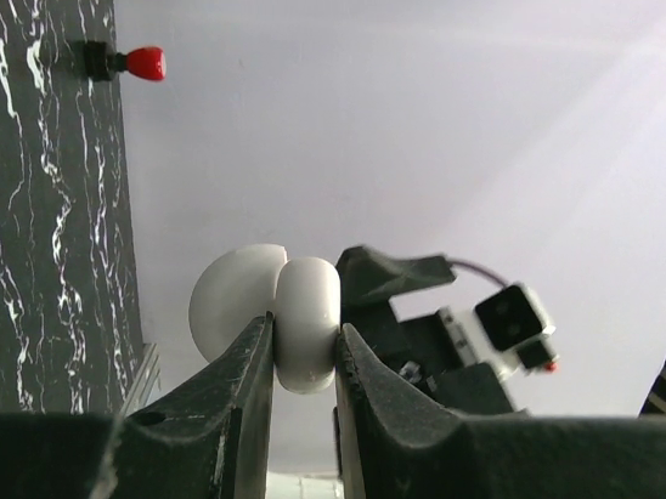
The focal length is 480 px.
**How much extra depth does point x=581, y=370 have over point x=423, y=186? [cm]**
~15.7 centimeters

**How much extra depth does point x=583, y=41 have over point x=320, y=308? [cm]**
~56.3 centimeters

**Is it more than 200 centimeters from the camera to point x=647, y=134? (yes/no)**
No

